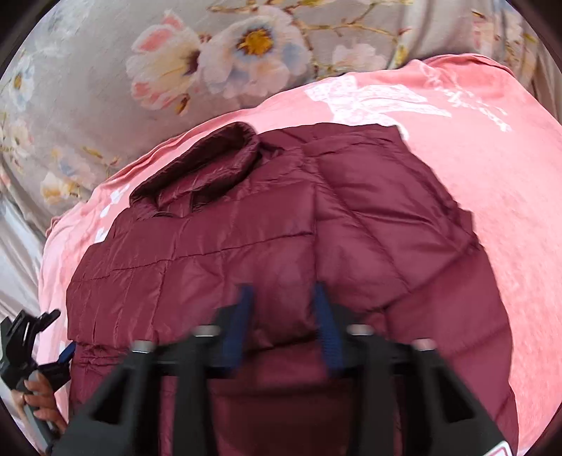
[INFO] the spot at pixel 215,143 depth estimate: 268 mm
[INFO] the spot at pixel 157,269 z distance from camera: 169 mm
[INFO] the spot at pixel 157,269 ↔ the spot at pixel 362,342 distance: 172 mm
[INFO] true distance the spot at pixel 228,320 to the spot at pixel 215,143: 253 mm
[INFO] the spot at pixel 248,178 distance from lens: 224 mm
